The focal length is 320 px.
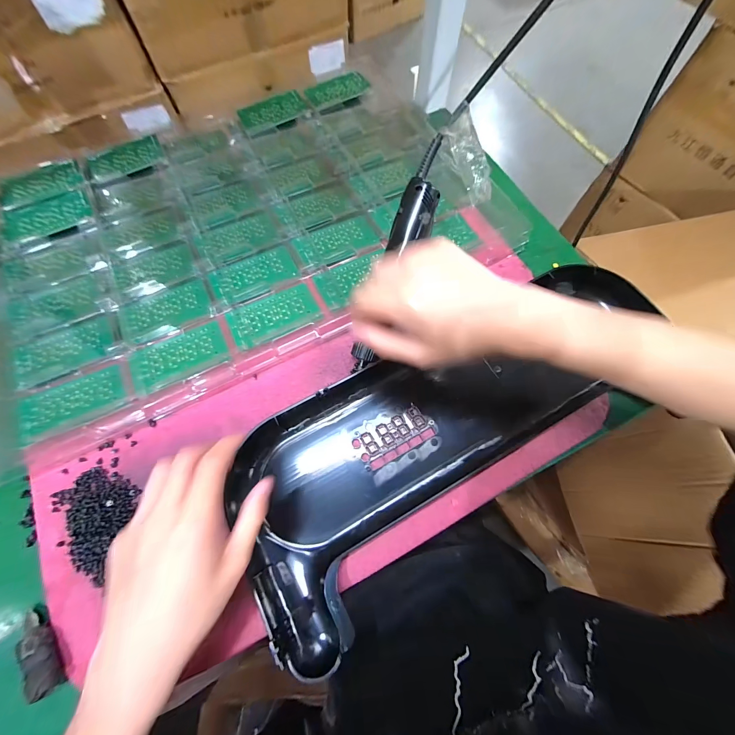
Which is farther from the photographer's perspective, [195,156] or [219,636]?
[195,156]

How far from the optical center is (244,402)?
357 millimetres

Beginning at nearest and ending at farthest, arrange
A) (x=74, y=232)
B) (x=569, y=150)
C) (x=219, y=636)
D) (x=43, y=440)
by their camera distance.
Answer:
(x=219, y=636)
(x=43, y=440)
(x=74, y=232)
(x=569, y=150)

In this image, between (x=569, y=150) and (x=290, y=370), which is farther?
(x=569, y=150)

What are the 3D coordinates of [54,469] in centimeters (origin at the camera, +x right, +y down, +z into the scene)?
(-32.3, 10.5, 32.5)

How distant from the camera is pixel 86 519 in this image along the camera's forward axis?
306mm

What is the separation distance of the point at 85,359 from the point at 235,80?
87.2 centimetres

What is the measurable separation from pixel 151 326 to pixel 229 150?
1.029 feet

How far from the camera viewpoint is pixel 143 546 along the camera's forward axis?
19.7cm

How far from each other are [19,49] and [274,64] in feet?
1.690

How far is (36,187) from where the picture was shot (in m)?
0.440

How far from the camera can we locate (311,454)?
32.8 cm

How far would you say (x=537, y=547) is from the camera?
827mm

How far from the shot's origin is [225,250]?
42.1cm

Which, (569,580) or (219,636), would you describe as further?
(569,580)

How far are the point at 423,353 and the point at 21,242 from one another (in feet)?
1.780

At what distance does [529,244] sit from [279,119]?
435 mm

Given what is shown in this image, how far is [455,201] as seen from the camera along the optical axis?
0.442 meters

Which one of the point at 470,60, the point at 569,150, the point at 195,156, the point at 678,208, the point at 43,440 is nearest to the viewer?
the point at 43,440

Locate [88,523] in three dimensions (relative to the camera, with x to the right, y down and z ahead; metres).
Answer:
(-0.268, 0.150, 0.303)

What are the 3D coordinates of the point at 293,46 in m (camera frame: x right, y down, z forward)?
(-0.194, -0.841, 0.828)

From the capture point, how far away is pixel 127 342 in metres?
0.366

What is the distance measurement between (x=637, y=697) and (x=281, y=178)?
25.94 inches
